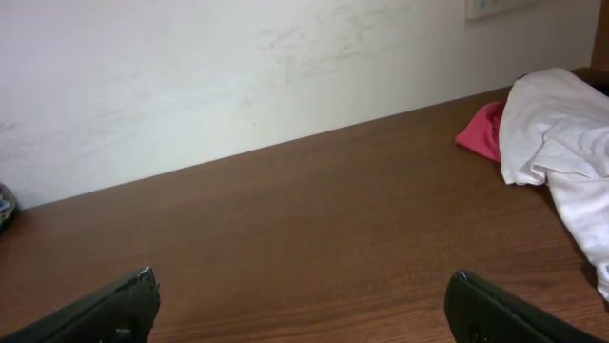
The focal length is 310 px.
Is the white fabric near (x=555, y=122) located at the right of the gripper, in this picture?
yes
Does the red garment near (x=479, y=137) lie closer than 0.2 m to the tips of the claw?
no
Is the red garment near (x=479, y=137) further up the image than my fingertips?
yes
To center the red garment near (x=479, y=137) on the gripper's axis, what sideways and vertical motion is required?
0.250 m to the right; 0.068 m down
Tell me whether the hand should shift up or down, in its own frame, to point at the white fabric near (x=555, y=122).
down
